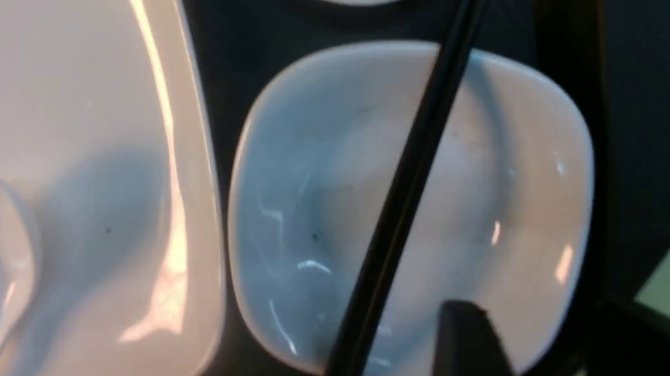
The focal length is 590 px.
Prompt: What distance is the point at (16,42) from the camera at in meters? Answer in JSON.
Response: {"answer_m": 0.222}

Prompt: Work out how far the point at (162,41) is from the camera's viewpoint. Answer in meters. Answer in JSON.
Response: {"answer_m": 0.217}

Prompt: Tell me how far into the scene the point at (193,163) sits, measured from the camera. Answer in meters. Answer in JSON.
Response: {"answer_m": 0.228}

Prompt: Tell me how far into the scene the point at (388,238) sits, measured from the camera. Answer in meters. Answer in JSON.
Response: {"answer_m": 0.232}

